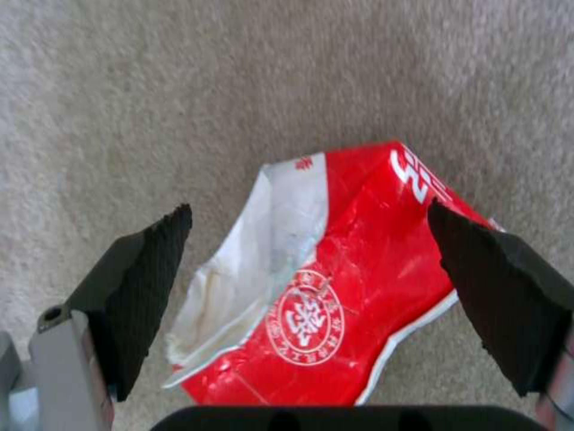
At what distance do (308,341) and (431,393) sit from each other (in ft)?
0.260

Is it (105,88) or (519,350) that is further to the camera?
(105,88)

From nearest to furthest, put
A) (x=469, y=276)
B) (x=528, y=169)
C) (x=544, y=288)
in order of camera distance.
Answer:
(x=544, y=288) → (x=469, y=276) → (x=528, y=169)

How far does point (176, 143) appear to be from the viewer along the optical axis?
17.7cm

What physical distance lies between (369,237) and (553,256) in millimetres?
87

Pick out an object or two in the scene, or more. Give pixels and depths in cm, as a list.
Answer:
- carton (334, 287): 13.5 cm

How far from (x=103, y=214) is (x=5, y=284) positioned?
122mm

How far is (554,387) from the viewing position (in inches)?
2.81

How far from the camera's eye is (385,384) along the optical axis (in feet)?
0.552

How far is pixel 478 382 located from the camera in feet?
0.507

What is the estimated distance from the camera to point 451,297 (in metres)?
0.135

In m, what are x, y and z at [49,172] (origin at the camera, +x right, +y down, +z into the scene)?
(-0.171, -0.025, 0.208)

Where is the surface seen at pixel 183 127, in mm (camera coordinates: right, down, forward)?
(-63, -40, 174)

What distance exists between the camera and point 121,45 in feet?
0.576

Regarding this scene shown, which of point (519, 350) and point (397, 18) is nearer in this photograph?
point (519, 350)

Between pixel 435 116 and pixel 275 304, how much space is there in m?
0.101

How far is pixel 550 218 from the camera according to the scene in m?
0.133

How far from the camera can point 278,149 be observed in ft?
0.527
